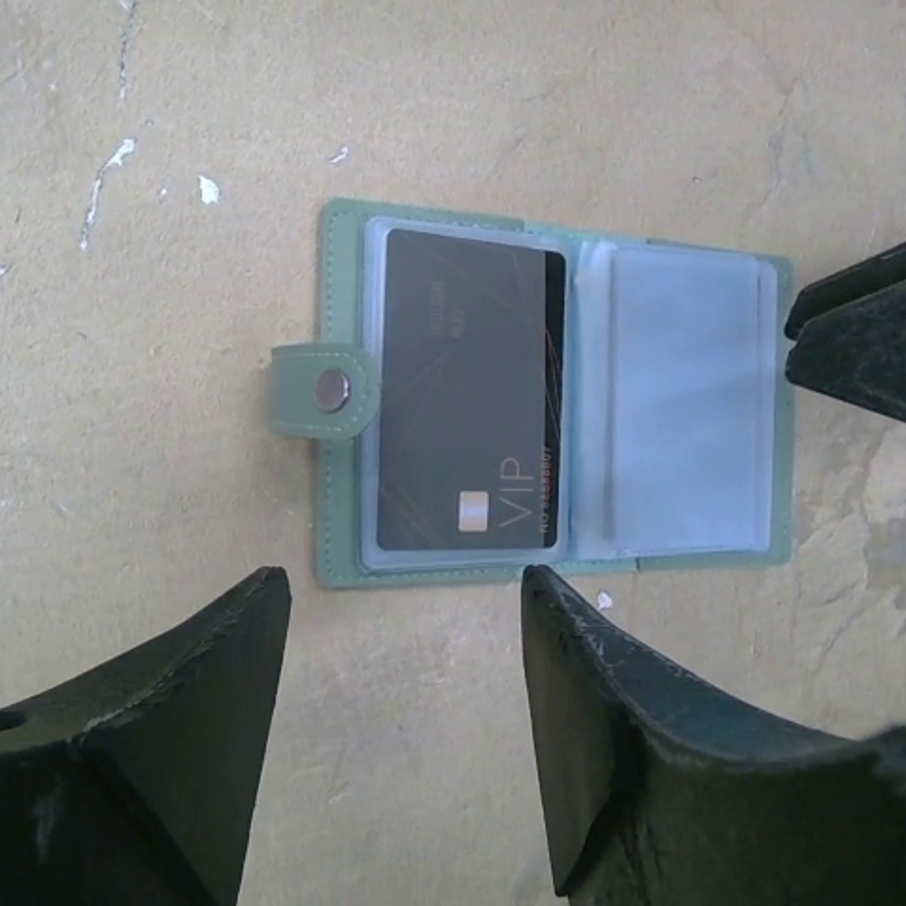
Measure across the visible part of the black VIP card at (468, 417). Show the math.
Physical size ≈ 8.7 cm
Edge pixels: (463, 552), (475, 239)
Apparent size = sqrt((475 - 463)^2 + (552 - 239)^2) = 313 px
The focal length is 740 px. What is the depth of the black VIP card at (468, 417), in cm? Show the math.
Depth = focal length * physical size / apparent size = 740 * 8.7 / 313 = 20.6 cm
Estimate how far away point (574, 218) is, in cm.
22.4
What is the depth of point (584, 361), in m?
0.216
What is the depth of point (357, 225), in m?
0.198
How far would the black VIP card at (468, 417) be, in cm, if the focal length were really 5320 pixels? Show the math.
Depth = focal length * physical size / apparent size = 5320 * 8.7 / 313 = 147.9 cm
